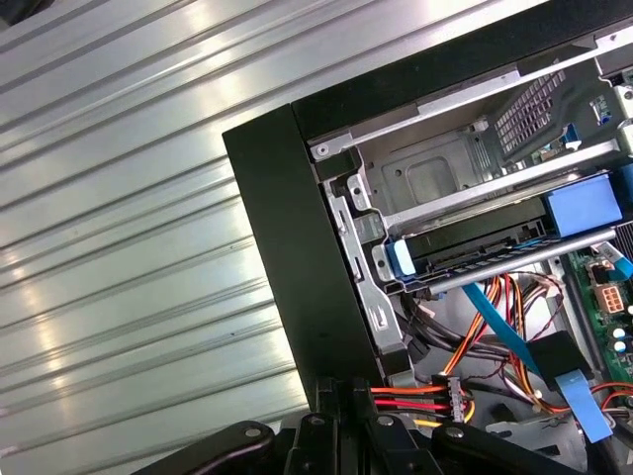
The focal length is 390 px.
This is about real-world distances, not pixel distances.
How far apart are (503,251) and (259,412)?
0.878ft

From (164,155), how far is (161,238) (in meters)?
0.080

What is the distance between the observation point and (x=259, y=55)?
361 millimetres

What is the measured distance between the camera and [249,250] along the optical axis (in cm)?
36.3

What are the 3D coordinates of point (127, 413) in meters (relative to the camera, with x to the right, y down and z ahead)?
(-0.183, 0.165, 0.375)

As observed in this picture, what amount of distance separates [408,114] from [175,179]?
10.53 inches

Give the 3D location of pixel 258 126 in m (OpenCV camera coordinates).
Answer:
(-0.026, -0.053, 0.178)

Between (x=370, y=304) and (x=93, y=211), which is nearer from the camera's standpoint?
(x=370, y=304)

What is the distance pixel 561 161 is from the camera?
6.94 inches

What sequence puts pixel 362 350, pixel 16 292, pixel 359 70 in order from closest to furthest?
pixel 362 350, pixel 359 70, pixel 16 292

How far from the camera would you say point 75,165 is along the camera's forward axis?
1.279 ft

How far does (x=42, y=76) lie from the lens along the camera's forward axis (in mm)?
395

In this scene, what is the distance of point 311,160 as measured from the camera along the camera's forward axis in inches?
6.99

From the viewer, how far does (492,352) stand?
0.889 ft

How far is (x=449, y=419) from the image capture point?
0.164 metres

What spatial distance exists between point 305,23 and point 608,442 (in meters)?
0.389

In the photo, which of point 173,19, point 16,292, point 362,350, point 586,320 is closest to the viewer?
point 362,350

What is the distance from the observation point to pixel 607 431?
0.132 m

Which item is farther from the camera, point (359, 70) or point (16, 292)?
point (16, 292)

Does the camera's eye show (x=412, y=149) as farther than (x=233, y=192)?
No

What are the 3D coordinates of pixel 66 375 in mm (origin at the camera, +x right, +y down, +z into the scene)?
(-250, 133, 388)

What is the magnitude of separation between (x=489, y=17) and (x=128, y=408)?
485 mm

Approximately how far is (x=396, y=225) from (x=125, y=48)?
0.349 meters
